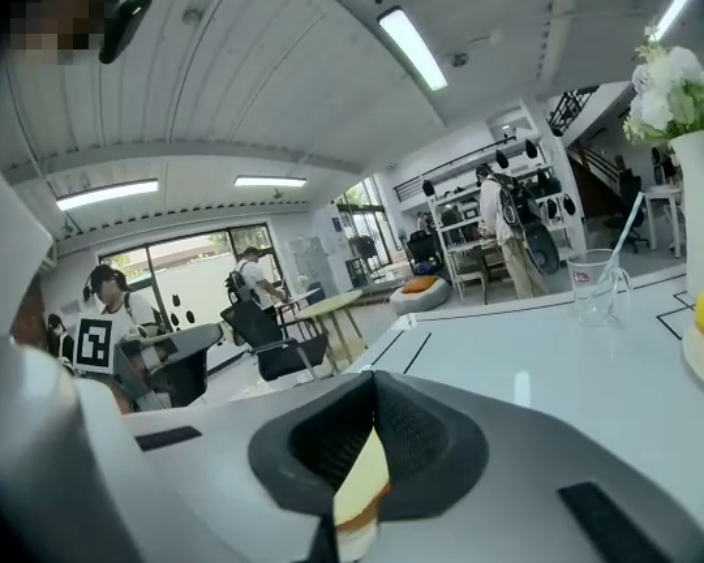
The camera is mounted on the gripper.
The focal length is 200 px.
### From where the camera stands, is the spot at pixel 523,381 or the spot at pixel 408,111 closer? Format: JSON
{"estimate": "spot at pixel 523,381"}

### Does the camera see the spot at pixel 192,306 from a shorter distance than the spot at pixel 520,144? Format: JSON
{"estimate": false}

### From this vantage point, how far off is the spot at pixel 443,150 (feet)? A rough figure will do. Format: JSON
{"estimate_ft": 16}

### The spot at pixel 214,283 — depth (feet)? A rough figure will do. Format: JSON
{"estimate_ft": 12}

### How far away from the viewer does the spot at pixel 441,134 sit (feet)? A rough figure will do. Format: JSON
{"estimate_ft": 9}

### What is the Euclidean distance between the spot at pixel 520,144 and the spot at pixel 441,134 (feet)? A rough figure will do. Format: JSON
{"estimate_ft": 5}

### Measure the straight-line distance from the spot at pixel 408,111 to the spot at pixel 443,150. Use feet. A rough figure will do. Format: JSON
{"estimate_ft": 12}

